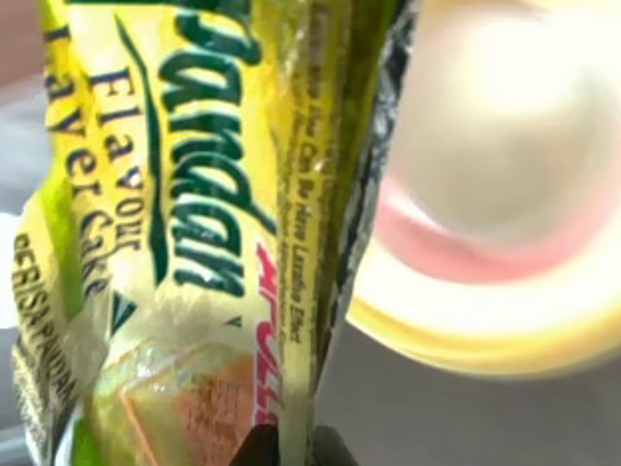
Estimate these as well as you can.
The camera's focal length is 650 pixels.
The actual distance between pixel (448, 301) and pixel (2, 62) is close to 300 millimetres.
The distance from the camera to pixel (444, 166) is 300 millimetres.
The straight-line distance between pixel (480, 140) and pixel (444, 166) is 20 millimetres.
The camera is separated from pixel (448, 301) by 283 millimetres.
Going straight from pixel (512, 307) to pixel (476, 156) covers 71 millimetres.
Pixel (476, 156) has a depth from the camera of 298 millimetres.
The depth of pixel (2, 62) is 387 millimetres.
